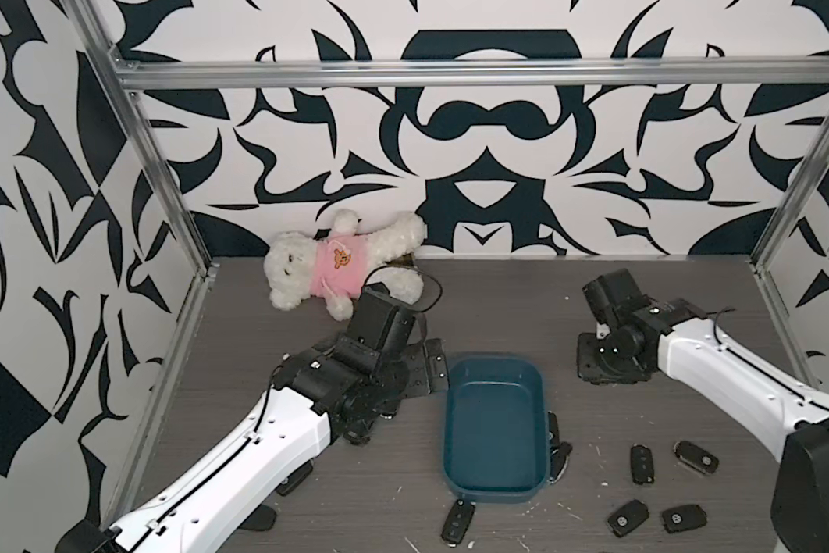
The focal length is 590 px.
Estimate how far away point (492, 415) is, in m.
0.985
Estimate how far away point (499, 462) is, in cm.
93.1
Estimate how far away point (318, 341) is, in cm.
61.4
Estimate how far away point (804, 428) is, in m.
0.497
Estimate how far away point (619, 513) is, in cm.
87.9
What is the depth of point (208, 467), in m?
0.472
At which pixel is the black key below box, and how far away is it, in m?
(460, 514), 0.879 m
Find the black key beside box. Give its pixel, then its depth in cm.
(560, 450), 95.0 cm
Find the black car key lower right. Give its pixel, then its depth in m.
(674, 519), 0.874 m
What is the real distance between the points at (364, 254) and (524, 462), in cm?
48.8
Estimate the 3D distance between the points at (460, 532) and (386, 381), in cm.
33.7
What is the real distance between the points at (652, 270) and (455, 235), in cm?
42.2
